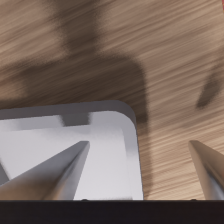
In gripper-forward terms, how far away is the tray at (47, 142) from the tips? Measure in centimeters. 0.9
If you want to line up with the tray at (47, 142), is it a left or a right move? left
